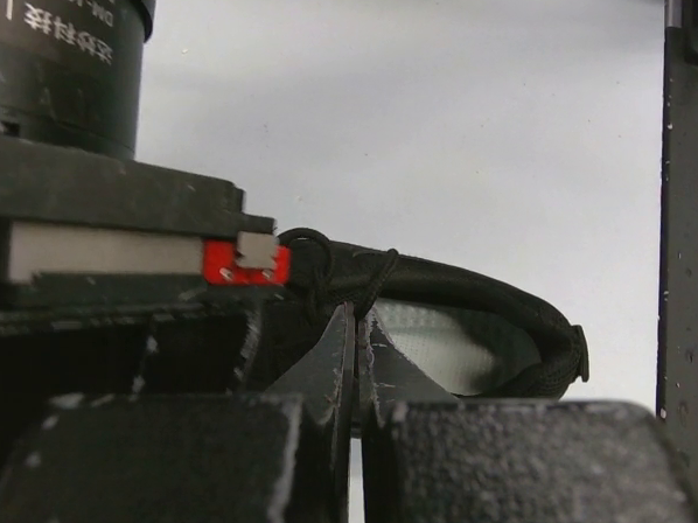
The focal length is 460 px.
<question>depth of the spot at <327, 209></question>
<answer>~0.306 meters.</answer>
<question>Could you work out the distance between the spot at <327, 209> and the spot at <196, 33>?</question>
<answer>~0.177 meters.</answer>
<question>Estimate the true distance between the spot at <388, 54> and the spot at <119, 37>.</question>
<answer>~0.295 meters.</answer>
